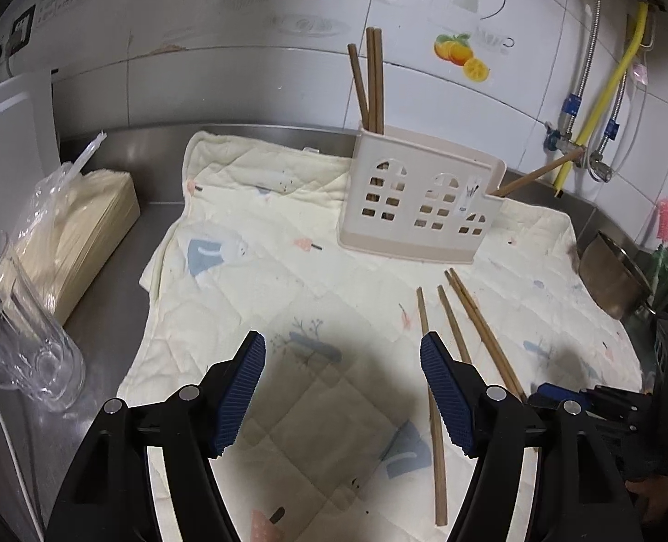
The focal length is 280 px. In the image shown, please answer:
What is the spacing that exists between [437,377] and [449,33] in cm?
42.1

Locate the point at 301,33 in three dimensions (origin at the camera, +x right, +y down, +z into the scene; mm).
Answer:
(-44, -298, 262)

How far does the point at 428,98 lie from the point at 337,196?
7.83 inches

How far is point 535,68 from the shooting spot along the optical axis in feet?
0.93

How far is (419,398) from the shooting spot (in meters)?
0.21

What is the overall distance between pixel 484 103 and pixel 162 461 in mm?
563

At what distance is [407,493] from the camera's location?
14.8cm

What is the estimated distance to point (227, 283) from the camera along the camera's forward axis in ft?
0.87

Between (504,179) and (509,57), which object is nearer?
(509,57)

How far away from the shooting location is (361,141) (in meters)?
0.26

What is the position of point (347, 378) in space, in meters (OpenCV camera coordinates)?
(0.010, 0.086, 0.215)

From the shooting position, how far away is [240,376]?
0.294 feet

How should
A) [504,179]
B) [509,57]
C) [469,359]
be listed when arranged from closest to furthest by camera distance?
[469,359]
[509,57]
[504,179]

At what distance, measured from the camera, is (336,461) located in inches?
6.41

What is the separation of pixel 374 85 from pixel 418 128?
0.617 feet

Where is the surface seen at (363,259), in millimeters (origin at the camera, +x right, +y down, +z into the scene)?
(35, -14, 332)

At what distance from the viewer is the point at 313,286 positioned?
0.934 feet

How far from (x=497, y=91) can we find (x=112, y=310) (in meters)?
0.59

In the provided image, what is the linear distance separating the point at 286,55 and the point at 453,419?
39.6 cm

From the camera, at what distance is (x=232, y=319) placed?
23.7cm

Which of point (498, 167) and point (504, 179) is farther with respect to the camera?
point (504, 179)

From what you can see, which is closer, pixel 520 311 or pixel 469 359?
pixel 469 359

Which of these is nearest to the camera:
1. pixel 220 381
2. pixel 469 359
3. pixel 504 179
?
pixel 220 381
